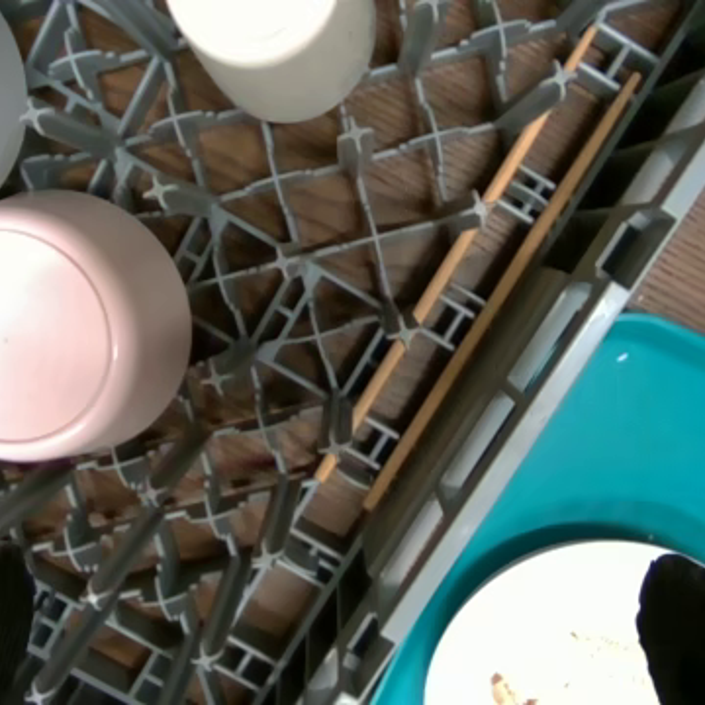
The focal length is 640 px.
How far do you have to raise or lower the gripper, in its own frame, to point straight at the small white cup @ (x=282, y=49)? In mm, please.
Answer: The gripper's vertical error to the small white cup @ (x=282, y=49), expressed in its own frame, is 70 mm up.
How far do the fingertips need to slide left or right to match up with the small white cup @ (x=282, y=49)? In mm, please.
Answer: The horizontal offset in the image from the tool tip to the small white cup @ (x=282, y=49) is 17 mm to the left.
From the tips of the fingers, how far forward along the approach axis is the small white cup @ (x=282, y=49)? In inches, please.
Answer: The remaining forward travel before the fingers are even with the small white cup @ (x=282, y=49) is 6.1 in.
